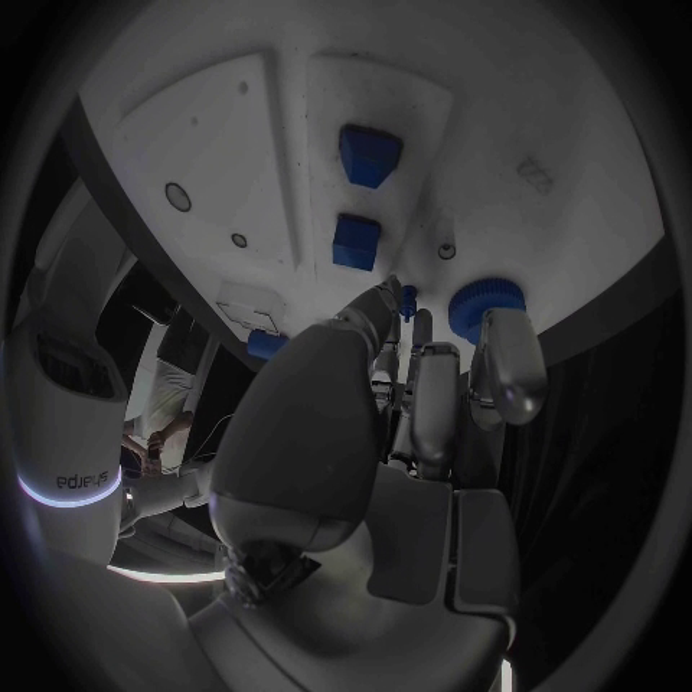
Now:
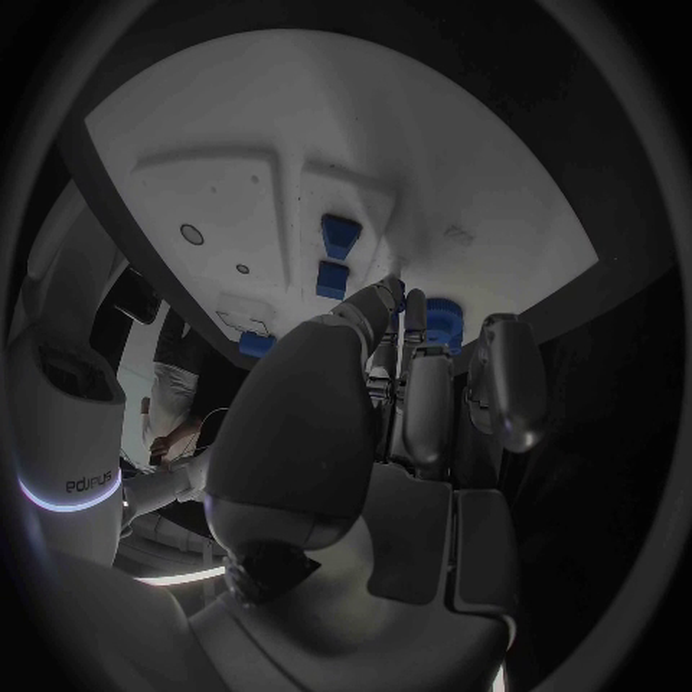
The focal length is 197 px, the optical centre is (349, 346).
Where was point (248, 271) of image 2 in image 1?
[246, 244]
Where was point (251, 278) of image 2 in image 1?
[251, 255]
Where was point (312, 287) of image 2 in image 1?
[328, 260]
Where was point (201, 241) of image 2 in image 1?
[188, 205]
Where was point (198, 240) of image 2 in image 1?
[185, 204]
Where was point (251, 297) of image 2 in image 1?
[256, 285]
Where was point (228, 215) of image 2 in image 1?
[214, 156]
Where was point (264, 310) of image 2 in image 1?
[271, 300]
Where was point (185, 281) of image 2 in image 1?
[184, 269]
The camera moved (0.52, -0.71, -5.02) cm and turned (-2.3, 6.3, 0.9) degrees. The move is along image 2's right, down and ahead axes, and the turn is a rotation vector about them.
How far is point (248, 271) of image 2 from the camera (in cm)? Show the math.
Same point in image 1: (246, 244)
Lens distortion: too large to triangulate
Depth by eye ~ 15.8 cm
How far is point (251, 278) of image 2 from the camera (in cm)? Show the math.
Same point in image 1: (251, 255)
Lens distortion: too large to triangulate
Depth by eye ~ 16.7 cm
